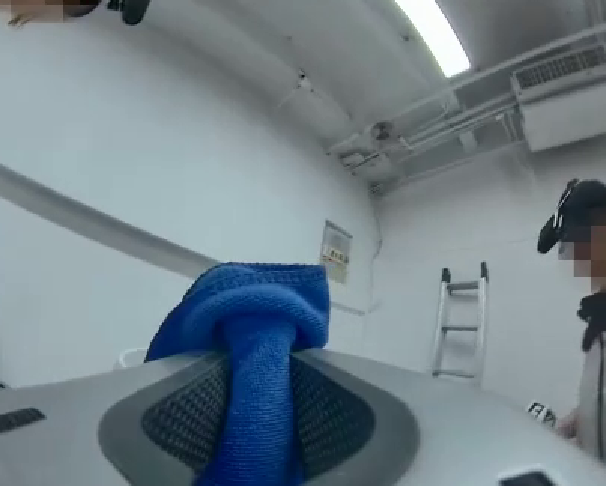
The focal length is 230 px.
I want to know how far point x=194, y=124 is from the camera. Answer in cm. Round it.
147 cm
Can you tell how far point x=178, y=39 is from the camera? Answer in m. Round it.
1.42 m
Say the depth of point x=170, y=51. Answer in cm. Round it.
137 cm
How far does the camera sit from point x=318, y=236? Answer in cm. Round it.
214 cm
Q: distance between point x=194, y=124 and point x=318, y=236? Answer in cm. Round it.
143 cm
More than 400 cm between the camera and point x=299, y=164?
nope
